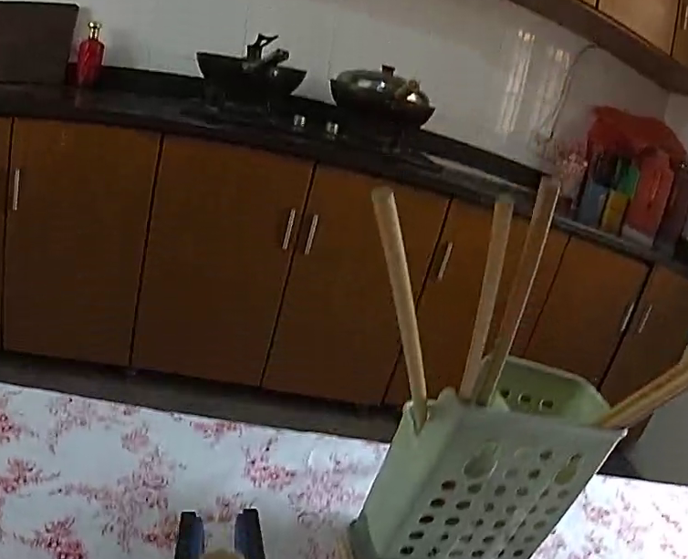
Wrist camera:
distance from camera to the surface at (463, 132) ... 197.8 cm
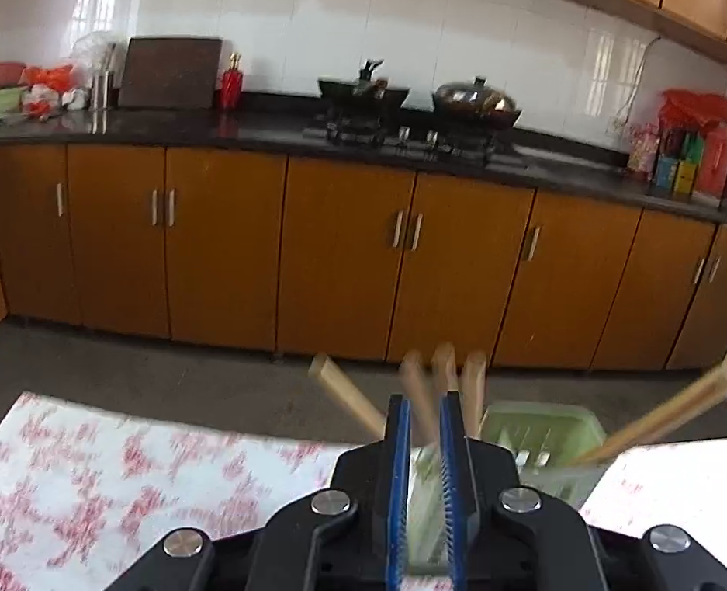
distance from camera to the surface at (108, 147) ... 125.0 cm
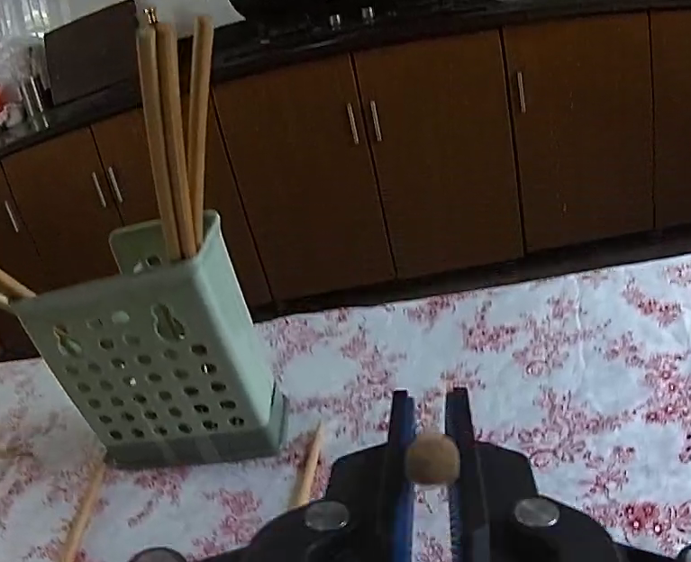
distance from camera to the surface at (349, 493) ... 9.0 cm
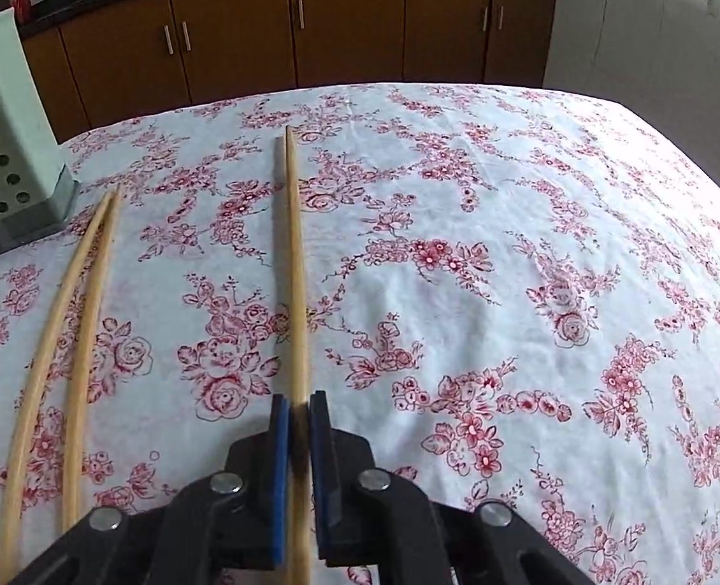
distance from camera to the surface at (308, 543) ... 9.5 cm
